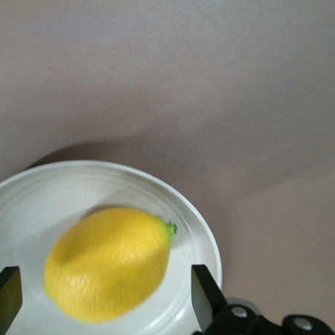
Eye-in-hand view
Prompt: Estimate how much forward motion is left before the fingertips come level with the yellow lemon at (x=110, y=264). Measure in centimetres.
Response: 0.8 cm

